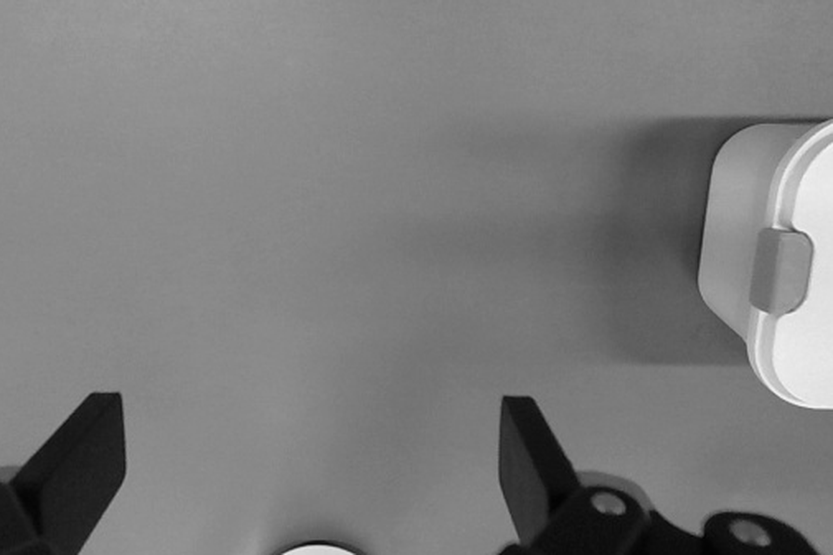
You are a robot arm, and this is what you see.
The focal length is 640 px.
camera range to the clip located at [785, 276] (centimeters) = 47.6
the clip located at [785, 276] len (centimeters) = 6.8
